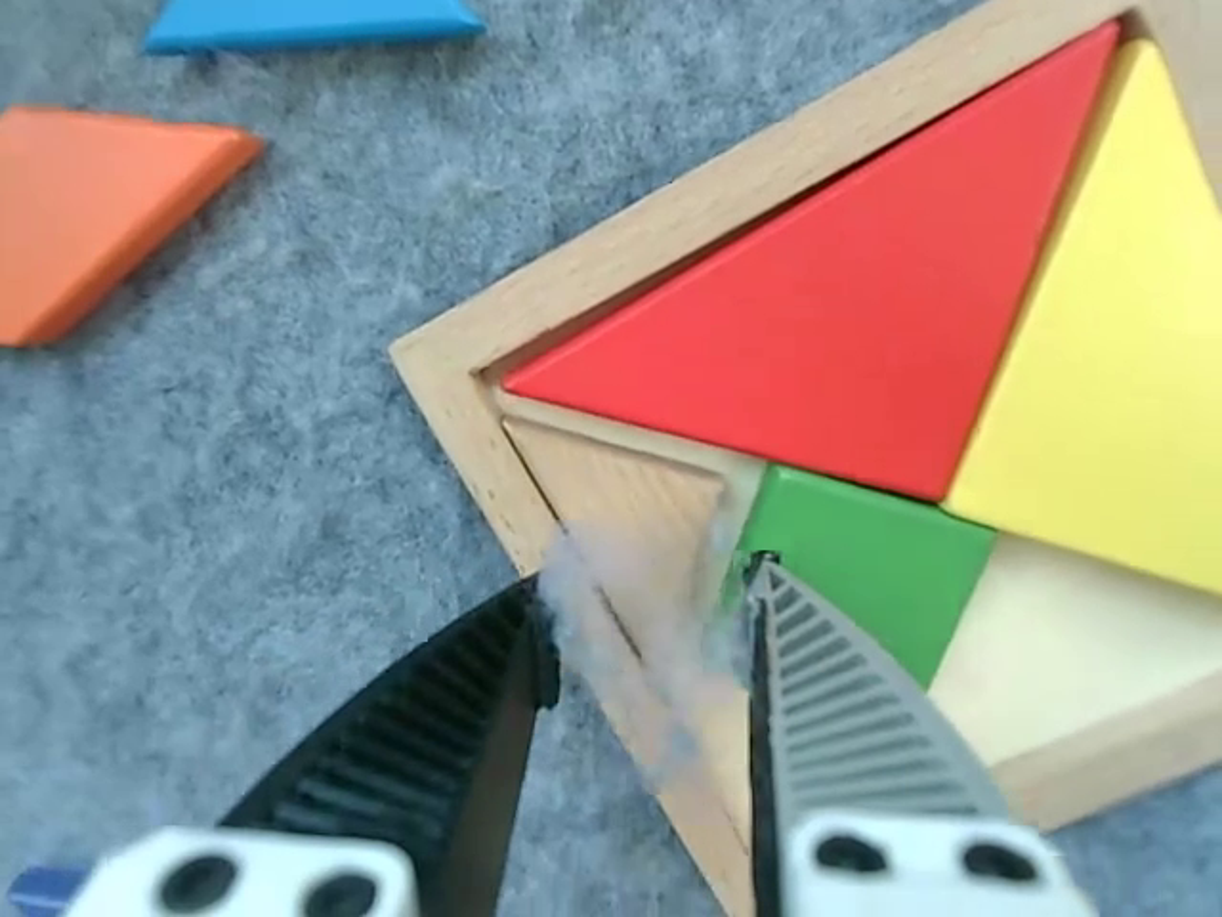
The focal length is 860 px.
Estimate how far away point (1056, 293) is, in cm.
11.9
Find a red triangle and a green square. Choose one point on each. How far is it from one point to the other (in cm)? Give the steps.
Red triangle: at (821, 325), depth ≈ 12.2 cm
Green square: at (869, 575), depth ≈ 13.0 cm
Difference across the image ≈ 3.8 cm
Depth difference = 13.0 - 12.2 = 0.8 cm
Total distance = √(difference across the image² + depth difference²) = √(3.8² + 0.8²) = 3.9 cm
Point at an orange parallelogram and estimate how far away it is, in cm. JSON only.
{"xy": [105, 201], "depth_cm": 12.3}
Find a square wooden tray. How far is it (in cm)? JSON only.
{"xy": [461, 383], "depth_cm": 12.7}
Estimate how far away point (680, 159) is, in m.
0.13
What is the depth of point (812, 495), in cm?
12.8
